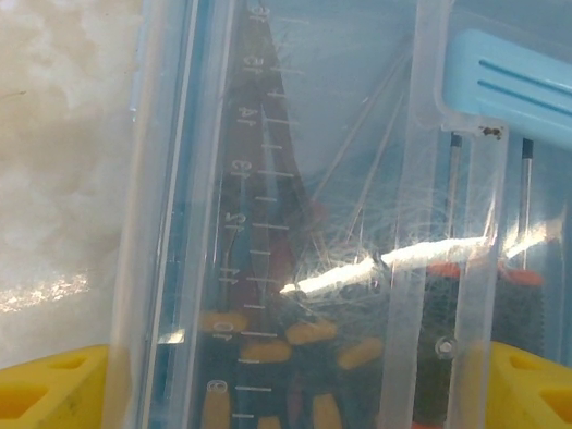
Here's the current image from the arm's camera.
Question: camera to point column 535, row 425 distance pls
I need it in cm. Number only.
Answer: 6.2

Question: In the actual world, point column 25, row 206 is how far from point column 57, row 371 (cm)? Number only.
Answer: 13.1

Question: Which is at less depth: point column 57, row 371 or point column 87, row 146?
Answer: point column 57, row 371

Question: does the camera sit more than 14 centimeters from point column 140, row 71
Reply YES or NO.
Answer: YES

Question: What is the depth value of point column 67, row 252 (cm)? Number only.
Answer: 18.5

